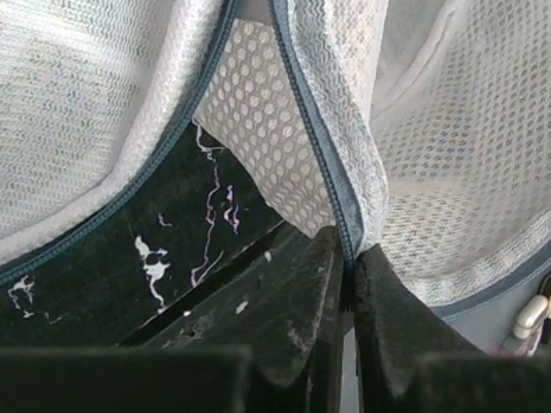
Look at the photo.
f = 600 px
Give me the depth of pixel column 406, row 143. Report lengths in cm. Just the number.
18.2
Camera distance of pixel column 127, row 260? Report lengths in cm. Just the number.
24.0
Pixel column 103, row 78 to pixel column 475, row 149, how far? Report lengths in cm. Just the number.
10.1
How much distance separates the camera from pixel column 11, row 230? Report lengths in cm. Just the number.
15.1
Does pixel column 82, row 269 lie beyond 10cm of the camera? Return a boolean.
true
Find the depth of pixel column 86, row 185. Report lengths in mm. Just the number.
153
